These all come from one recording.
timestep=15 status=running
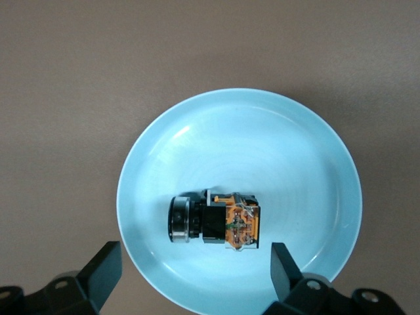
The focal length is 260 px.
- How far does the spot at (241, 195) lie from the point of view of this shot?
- 0.199 m
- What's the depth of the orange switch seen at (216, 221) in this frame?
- 0.180 m
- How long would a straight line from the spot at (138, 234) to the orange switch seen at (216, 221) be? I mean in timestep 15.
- 0.072 m
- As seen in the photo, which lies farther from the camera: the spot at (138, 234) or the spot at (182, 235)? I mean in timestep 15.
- the spot at (138, 234)
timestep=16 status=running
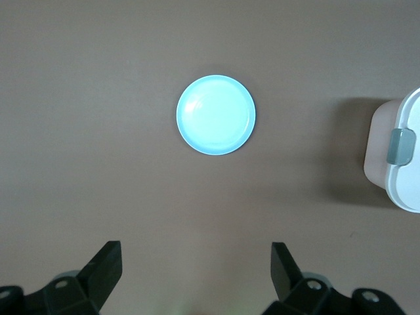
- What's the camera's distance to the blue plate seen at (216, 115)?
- 0.607 m
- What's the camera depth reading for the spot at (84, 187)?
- 0.660 m
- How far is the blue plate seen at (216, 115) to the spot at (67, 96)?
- 0.376 m
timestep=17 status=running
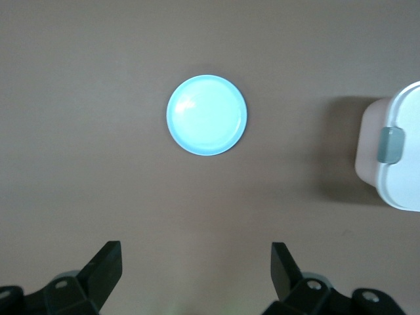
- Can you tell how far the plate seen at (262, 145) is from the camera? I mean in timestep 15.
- 0.195 m
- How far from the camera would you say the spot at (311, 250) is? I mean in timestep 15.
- 0.207 m
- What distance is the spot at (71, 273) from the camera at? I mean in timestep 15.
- 0.226 m
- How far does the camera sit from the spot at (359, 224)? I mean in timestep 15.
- 0.186 m
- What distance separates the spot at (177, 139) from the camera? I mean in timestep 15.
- 0.196 m
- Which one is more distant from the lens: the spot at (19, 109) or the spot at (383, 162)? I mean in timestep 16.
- the spot at (19, 109)
